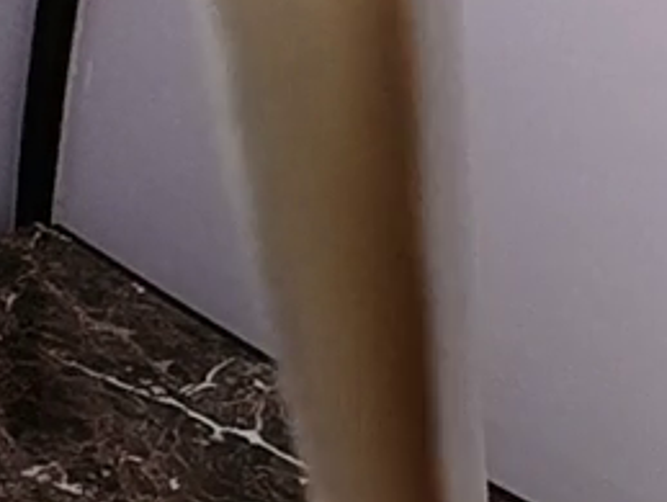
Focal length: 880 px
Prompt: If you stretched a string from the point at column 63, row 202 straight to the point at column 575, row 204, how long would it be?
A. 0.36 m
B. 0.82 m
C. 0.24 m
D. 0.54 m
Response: D.

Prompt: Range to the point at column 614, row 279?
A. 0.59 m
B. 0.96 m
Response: A.

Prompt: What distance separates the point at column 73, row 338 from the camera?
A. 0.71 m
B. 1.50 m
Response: A.

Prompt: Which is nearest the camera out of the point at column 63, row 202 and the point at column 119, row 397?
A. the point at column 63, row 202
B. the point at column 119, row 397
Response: B.

